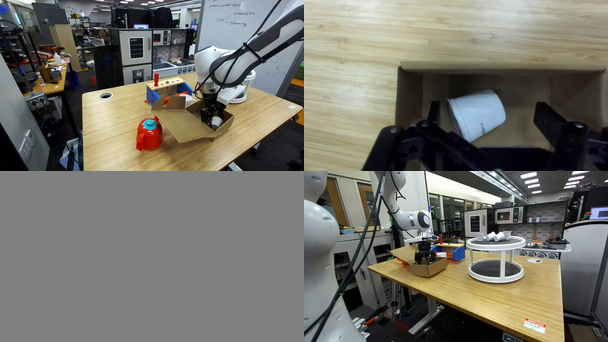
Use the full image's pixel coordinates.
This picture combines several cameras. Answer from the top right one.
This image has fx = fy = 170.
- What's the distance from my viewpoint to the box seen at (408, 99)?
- 166mm
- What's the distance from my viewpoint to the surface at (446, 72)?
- 157mm
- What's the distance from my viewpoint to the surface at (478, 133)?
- 162mm
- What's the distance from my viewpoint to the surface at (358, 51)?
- 218mm
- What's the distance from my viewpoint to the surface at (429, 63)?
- 132mm
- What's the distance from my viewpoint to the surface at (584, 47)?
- 186mm
